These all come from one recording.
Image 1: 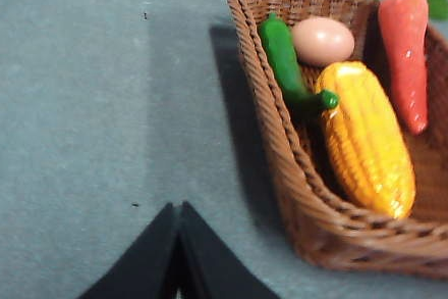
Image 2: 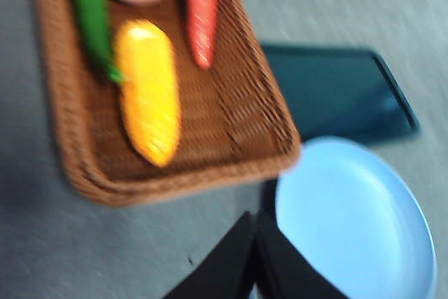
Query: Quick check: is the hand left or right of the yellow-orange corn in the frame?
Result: right
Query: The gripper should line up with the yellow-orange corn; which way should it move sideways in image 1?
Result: right
